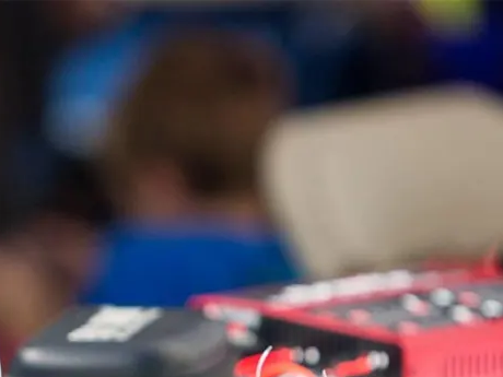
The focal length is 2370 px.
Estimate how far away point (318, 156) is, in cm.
266.0
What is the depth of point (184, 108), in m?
3.04
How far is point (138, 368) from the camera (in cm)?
152.7
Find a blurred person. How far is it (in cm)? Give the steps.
Position in the image: (190, 175)
Endpoints: (160, 304), (225, 35)
Apparent size = sqrt((225 - 160)**2 + (304 - 35)**2) = 277 px
Physical size ~ 35.7 cm
Distance from the camera = focal length * physical size / apparent size = 2370 * 35.7 / 277 = 305.4 cm
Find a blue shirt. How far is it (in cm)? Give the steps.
Position in the image: (184, 263)
Endpoints: (96, 272), (287, 255)
Apparent size = sqrt((287 - 96)**2 + (272 - 255)**2) = 192 px
Physical size ~ 23.6 cm
Distance from the camera = focal length * physical size / apparent size = 2370 * 23.6 / 192 = 291.3 cm
